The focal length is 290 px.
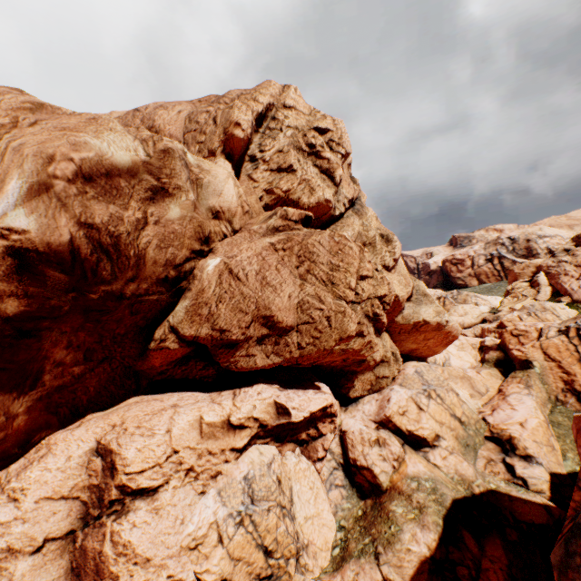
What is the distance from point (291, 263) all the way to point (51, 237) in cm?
1094

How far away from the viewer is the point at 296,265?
56.2 feet

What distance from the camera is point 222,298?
49.6 feet

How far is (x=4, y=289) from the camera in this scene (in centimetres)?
889

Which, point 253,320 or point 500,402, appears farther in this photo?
point 500,402

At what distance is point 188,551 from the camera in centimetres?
1218

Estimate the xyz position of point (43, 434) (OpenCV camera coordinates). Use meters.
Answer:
(-10.82, 6.29, 12.70)

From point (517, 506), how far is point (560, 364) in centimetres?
1436

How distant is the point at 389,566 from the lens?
14.2 meters

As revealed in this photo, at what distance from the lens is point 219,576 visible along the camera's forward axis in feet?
40.2

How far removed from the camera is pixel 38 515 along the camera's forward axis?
1089cm

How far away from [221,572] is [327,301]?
514 inches

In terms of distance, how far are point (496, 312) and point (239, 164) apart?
38756 millimetres

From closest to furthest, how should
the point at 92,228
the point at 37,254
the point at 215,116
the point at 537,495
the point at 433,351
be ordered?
the point at 37,254
the point at 92,228
the point at 537,495
the point at 215,116
the point at 433,351

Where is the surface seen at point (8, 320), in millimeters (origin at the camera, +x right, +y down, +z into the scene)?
(-8953, 966, 9227)

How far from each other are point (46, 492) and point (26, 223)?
10.2 metres

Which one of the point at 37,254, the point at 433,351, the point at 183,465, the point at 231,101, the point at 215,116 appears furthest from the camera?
the point at 433,351

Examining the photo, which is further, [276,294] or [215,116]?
[215,116]

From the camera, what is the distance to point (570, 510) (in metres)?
8.61

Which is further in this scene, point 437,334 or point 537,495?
point 437,334

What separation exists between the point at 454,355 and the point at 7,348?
33.5m

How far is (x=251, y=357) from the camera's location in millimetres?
16047

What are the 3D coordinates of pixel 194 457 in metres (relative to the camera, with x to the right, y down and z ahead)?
(-4.56, 7.93, 13.82)
